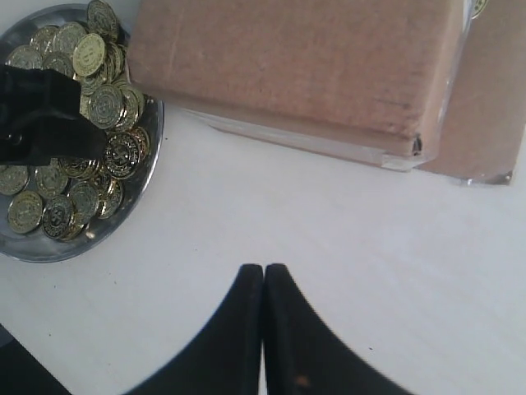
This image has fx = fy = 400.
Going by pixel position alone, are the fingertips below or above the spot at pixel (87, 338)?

Above

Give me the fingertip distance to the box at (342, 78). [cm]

About 8.4 centimeters

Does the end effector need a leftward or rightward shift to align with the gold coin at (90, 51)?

Left

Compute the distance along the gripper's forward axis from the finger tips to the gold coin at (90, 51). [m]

About 0.233 meters

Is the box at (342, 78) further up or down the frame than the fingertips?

Up

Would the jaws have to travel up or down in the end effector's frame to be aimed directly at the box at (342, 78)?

Up

